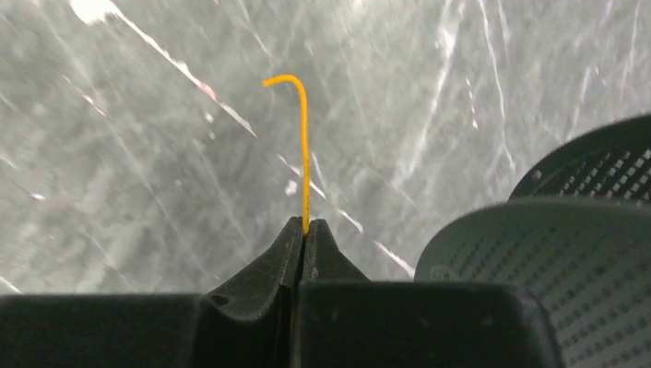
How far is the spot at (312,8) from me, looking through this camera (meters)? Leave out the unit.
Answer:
0.188
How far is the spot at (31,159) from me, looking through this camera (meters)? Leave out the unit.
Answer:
0.167
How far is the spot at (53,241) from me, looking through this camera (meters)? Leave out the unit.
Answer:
0.185
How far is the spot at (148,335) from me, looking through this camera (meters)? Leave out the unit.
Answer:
0.031
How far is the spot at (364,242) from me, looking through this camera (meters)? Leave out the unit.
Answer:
0.265
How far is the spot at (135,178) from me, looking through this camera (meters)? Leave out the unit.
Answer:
0.188
